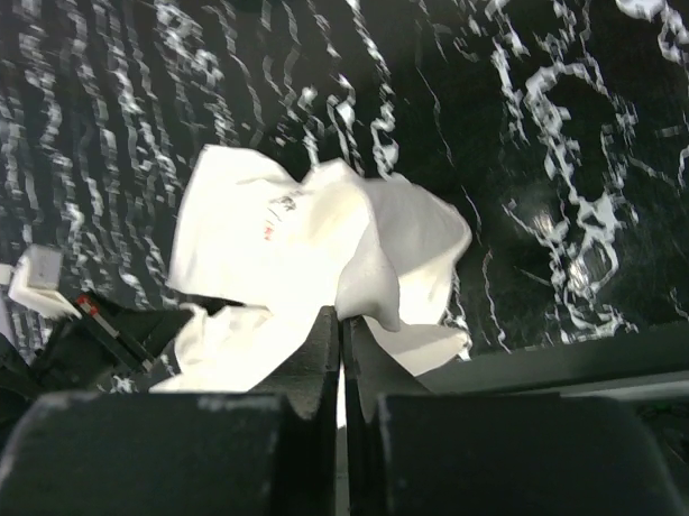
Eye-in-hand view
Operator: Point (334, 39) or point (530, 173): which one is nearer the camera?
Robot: point (530, 173)
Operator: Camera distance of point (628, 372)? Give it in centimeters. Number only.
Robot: 33.7
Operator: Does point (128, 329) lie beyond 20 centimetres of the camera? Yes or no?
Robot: Yes
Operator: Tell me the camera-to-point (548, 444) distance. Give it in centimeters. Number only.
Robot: 3.2
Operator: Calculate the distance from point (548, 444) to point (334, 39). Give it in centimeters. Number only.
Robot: 45.4
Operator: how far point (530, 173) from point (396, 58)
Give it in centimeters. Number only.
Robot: 15.9
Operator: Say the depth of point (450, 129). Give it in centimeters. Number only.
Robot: 38.2
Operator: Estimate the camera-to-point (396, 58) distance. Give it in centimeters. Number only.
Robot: 39.9
